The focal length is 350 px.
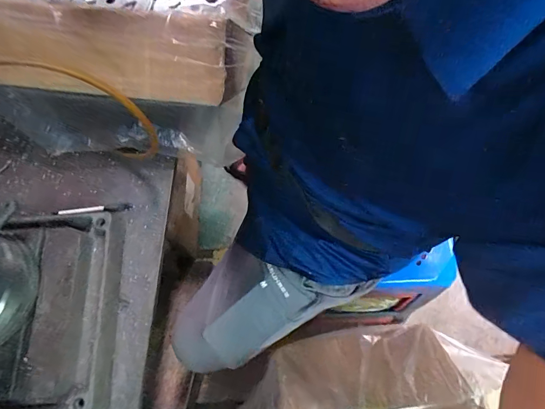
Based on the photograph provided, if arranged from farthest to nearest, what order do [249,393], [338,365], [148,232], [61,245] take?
[249,393] → [148,232] → [61,245] → [338,365]

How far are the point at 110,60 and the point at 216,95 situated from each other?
16.3 cm

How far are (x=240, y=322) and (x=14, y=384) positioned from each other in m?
0.312

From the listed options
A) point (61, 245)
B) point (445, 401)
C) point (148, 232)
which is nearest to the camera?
point (445, 401)

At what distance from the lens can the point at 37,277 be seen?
50.6 centimetres

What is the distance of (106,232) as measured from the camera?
56.3 cm

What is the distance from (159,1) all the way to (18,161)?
40.4cm

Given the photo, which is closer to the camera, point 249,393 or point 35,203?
point 35,203

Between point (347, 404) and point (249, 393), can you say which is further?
point (249, 393)

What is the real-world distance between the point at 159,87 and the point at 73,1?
225mm

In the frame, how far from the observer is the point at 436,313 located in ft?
3.971

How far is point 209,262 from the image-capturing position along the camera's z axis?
45.52 inches

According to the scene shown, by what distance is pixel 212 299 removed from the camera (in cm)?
54.8

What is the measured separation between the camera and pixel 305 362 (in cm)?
47.6

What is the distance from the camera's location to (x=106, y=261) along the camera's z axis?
55.4 centimetres

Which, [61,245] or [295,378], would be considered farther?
[61,245]

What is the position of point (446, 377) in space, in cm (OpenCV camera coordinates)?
(21.9, 21.9, 43.9)

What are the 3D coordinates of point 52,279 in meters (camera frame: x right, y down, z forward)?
(-0.321, 0.110, 0.502)

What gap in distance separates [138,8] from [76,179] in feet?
1.050

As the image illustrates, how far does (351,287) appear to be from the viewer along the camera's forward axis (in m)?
0.518

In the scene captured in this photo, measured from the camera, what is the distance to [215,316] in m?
0.523

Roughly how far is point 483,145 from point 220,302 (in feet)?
1.437

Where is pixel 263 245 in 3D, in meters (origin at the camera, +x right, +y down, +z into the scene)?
(-0.014, 0.062, 0.531)
